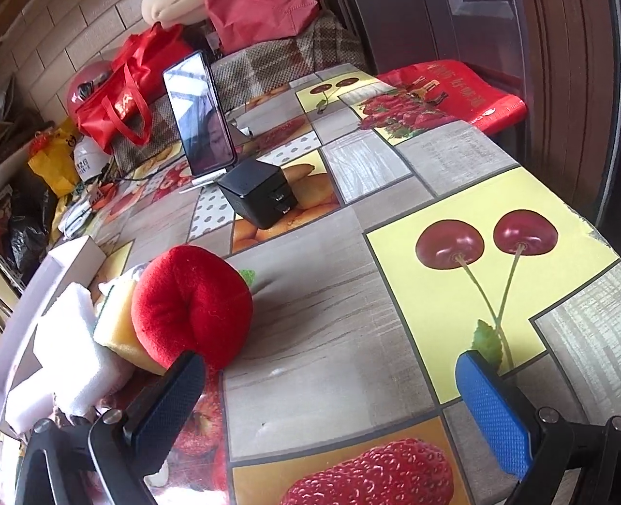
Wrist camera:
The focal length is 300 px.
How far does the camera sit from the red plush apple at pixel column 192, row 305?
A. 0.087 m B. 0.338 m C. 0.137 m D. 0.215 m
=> C. 0.137 m
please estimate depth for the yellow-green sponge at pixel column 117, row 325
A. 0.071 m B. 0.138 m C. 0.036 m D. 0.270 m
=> B. 0.138 m
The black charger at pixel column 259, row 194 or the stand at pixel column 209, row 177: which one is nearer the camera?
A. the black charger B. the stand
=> A. the black charger
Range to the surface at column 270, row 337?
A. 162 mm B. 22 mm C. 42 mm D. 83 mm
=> A. 162 mm
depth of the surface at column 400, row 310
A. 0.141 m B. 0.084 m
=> A. 0.141 m
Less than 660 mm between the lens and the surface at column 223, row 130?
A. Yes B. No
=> A. Yes
